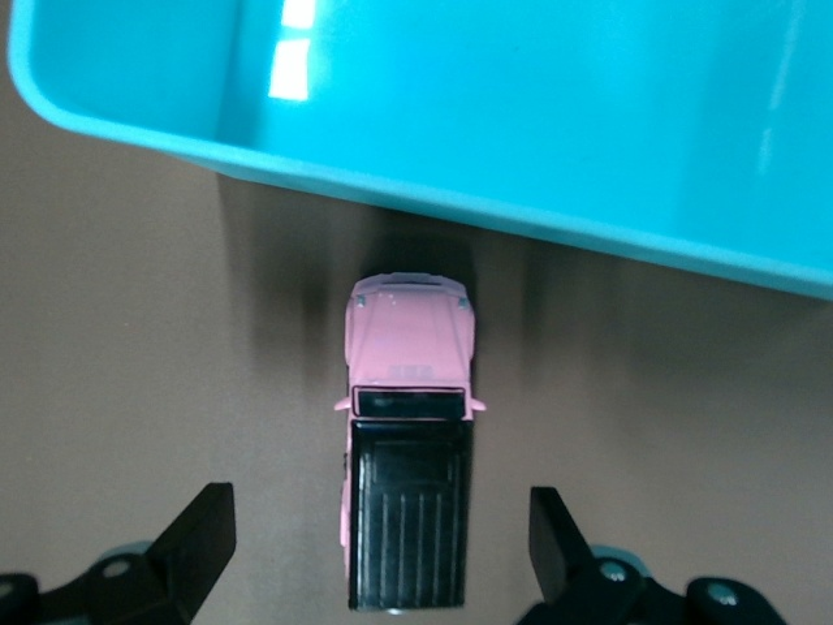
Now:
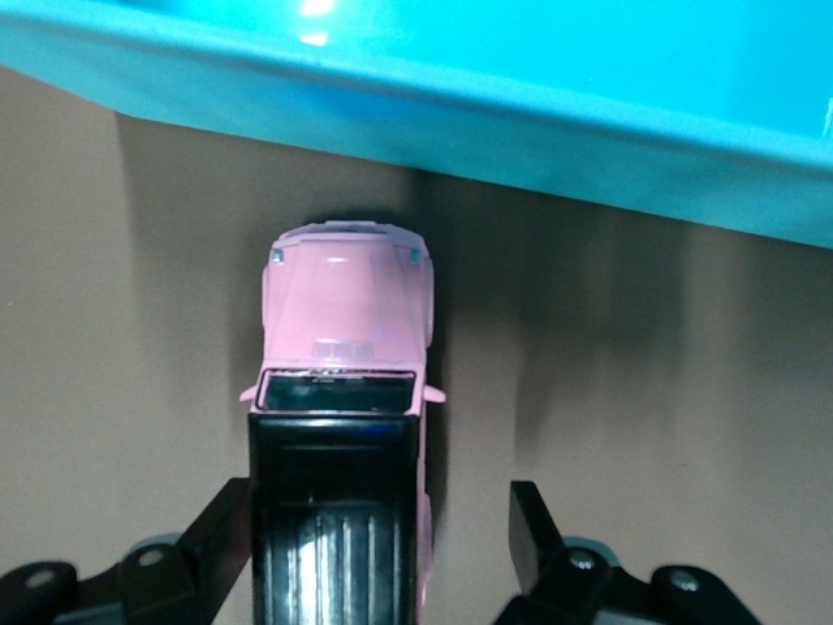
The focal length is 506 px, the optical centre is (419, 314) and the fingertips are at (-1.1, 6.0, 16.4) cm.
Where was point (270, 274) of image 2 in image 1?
[353, 313]
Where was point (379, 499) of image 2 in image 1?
[444, 480]
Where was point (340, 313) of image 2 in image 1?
[408, 345]
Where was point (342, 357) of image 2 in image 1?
[410, 377]
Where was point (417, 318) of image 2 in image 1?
[463, 349]
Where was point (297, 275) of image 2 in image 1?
[376, 317]
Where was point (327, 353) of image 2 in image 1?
[399, 374]
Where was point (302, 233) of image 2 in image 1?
[377, 283]
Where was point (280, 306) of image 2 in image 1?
[362, 339]
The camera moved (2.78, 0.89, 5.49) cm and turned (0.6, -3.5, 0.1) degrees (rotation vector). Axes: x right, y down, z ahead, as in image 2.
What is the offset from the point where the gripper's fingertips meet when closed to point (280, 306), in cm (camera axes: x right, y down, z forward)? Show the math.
Match in image 1: (362, 339)
Lens distortion: small
With the camera's turn undone = (362, 339) rotated by (-0.6, 3.5, -0.1) degrees = (393, 344)
Parallax in x = 393 − 280 = 113 px
Pixels from centre = 393 − 419 = -26 px
Depth = (focal length × move right − pixels from centre × move ahead) ÷ parallax = (506 × 2.78 − (-26) × 5.49) ÷ 113 = (1406.68 − (-142.74)) ÷ 113 = 1549.42 ÷ 113 = 13.7 cm
Right of the camera = (x − centre x) × depth ÷ focal length = (280 − 419) × 13.7 ÷ 506 = -3.8 cm
Down from the camera = (y − centre y) × depth ÷ focal length = (306 − 314) × 13.7 ÷ 506 = -0.2 cm
Offset = (right, down, depth) − fingertips = (-3.8, -0.2, 13.7) − (-1.1, 6.0, 16.4) = (-2.7, -6.2, -2.7) cm
Between the fingers? no
